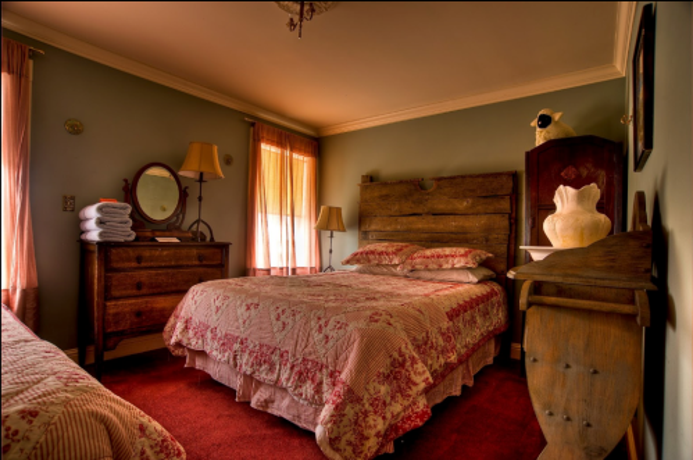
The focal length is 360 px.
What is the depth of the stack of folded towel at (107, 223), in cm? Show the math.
Edges: (80, 221), (132, 221)
Actual span ≈ 34.2 cm
Span in the image = 132 - 80 = 52 px
Distance from the camera = focal length × actual span / span in the image = 360 × 34.2 / 52 = 236.8 cm
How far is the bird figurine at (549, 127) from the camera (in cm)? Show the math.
Edges: (534, 144), (575, 133)
Actual span ≈ 30.7 cm
Span in the image = √((575 - 534)² + (144 - 133)²) = 42 px
Distance from the camera = focal length × actual span / span in the image = 360 × 30.7 / 42 = 263.1 cm
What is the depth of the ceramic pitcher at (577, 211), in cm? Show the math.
Edges: (543, 223), (611, 223)
Actual span ≈ 24.1 cm
Span in the image = 611 - 543 = 68 px
Distance from the camera = focal length × actual span / span in the image = 360 × 24.1 / 68 = 127.6 cm
